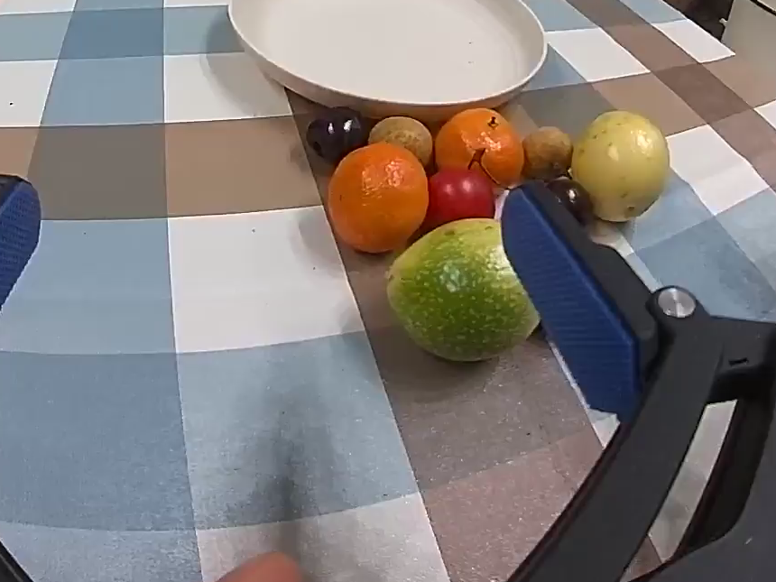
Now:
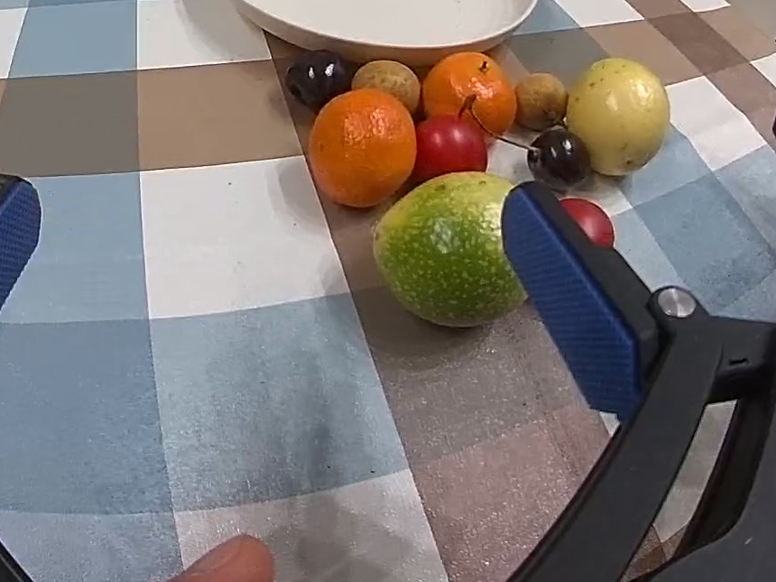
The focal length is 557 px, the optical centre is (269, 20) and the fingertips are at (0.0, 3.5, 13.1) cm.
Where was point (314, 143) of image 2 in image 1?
[333, 194]
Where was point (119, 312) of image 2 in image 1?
[148, 346]
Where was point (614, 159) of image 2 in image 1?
[617, 206]
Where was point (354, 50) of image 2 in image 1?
[371, 107]
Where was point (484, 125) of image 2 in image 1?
[492, 177]
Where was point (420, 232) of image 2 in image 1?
[430, 273]
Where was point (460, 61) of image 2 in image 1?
[471, 117]
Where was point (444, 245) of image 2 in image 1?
[453, 284]
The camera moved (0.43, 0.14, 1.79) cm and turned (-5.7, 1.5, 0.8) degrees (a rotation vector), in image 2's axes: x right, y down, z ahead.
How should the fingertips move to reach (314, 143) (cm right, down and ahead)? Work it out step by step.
Same point in image 1: (333, 194)
Lens distortion: small
Without the rotation = (333, 194) rotated by (5.7, -1.5, -0.8) degrees = (319, 134)
Parallax in y = 134 - 143 = -9 px, too small to triangulate
Estimated depth ≈ 22.5 cm
Right of the camera ≈ 1.9 cm
Down from the camera ≈ 5.1 cm
Offset = (right, down, depth) - fingertips = (1.9, 5.1, 22.5) - (0.0, 3.5, 13.1) = (1.9, 1.6, 9.4) cm
Between the fingers? no
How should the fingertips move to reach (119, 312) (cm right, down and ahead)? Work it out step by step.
Same point in image 1: (148, 346)
Lens distortion: too large to triangulate
Estimated depth ≈ 17.9 cm
Right of the camera ≈ -5.5 cm
Down from the camera ≈ 10.7 cm
Offset = (right, down, depth) - fingertips = (-5.5, 10.7, 17.9) - (0.0, 3.5, 13.1) = (-5.5, 7.2, 4.8) cm
Between the fingers? no
